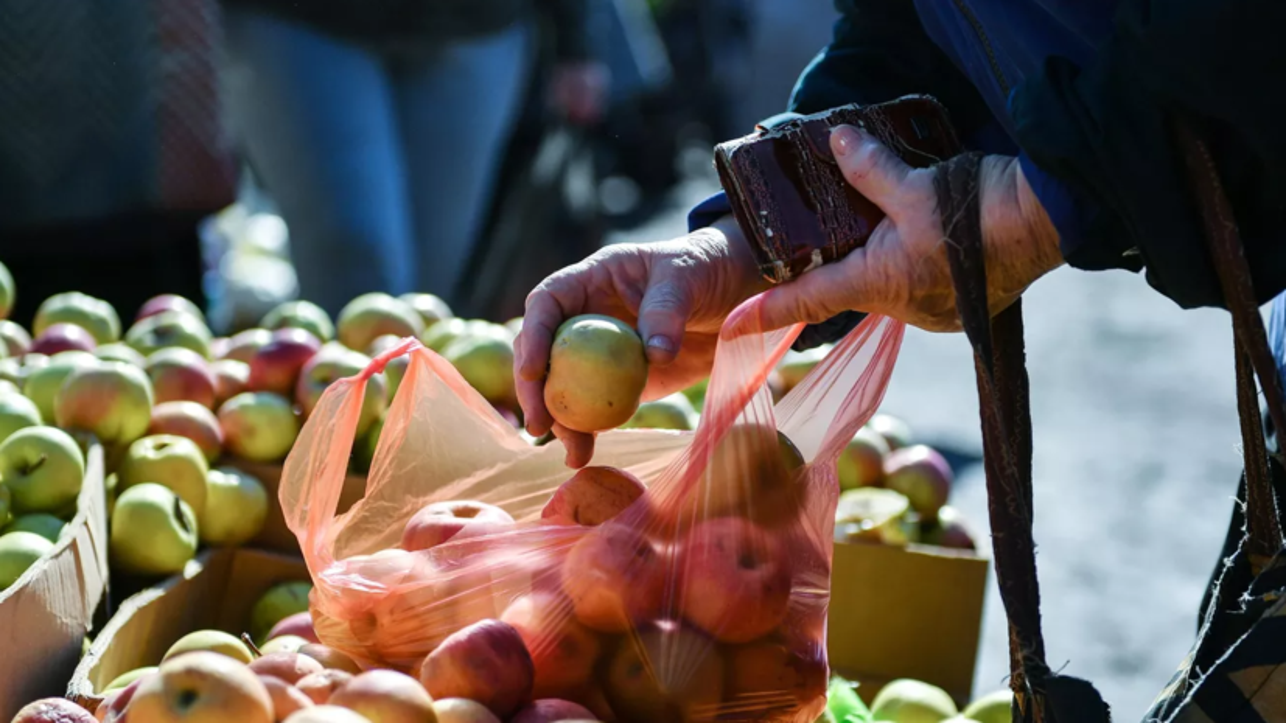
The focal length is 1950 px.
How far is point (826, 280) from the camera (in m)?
1.168
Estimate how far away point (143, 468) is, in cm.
149.5
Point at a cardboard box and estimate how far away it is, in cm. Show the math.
Location: (181, 614)
Endpoints: (59, 692), (299, 558)
Size in the image = √((299 - 59)² + (692 - 558)²) = 275 px
Physical size ≈ 19.6 cm
Depth = focal length × physical size / size in the image = 1950 × 19.6 / 275 = 139.0 cm
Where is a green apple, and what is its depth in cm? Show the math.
Location: (106, 401)
Endpoints: (55, 401), (153, 401)
Size in the image = 153 - 55 = 98 px
Physical size ≈ 7.7 cm
Depth = focal length × physical size / size in the image = 1950 × 7.7 / 98 = 153.2 cm
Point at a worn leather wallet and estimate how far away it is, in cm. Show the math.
Location: (814, 182)
Endpoints: (742, 226), (944, 111)
Size in the image = √((944 - 742)² + (226 - 111)²) = 232 px
Physical size ≈ 14.0 cm
Depth = focal length × physical size / size in the image = 1950 × 14.0 / 232 = 117.7 cm
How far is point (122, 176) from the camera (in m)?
2.136
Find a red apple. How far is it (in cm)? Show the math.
Location: (734, 580)
Endpoints: (717, 518), (751, 639)
Size in the image = √((751 - 717)² + (639 - 518)²) = 126 px
Physical size ≈ 7.3 cm
Depth = focal length × physical size / size in the image = 1950 × 7.3 / 126 = 113.0 cm
